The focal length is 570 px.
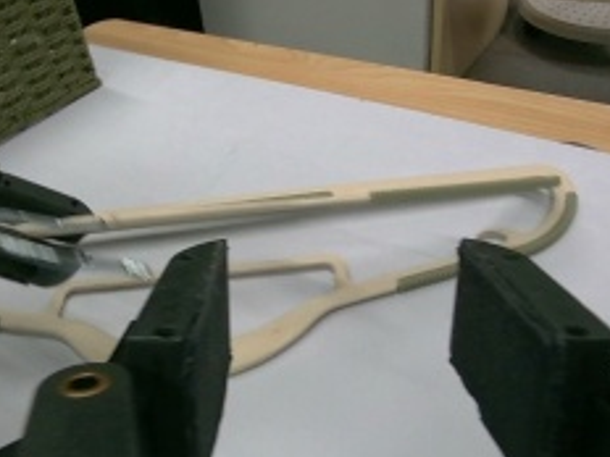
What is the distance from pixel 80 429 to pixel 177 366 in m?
0.014

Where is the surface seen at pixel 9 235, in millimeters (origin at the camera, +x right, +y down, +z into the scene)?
(-114, 3, 217)

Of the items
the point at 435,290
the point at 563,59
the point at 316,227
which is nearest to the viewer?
the point at 435,290

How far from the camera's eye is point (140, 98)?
1.537 ft

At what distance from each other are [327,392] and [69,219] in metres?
0.130

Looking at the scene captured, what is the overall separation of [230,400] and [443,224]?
5.91 inches

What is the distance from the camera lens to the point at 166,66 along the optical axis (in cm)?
51.2

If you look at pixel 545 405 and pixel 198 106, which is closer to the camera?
pixel 545 405

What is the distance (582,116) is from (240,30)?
150.1 cm

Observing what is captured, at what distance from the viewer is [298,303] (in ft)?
0.920

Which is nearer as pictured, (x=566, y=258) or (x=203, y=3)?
(x=566, y=258)

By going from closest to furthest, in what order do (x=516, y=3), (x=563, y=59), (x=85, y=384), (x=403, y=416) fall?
1. (x=85, y=384)
2. (x=403, y=416)
3. (x=563, y=59)
4. (x=516, y=3)

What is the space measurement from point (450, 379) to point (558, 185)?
145 mm

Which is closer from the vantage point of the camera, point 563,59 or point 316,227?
point 316,227

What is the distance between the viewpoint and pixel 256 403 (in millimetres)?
239

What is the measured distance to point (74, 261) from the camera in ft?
0.757

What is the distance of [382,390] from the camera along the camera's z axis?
0.239 meters

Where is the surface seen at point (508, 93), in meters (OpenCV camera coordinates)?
(0.159, -0.106, 0.454)

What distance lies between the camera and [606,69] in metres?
1.650

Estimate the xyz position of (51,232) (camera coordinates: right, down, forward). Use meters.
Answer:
(-0.104, 0.002, 0.231)

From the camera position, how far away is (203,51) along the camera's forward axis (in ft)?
1.889

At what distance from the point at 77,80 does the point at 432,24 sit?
3.852ft

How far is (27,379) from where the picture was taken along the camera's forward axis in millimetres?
260
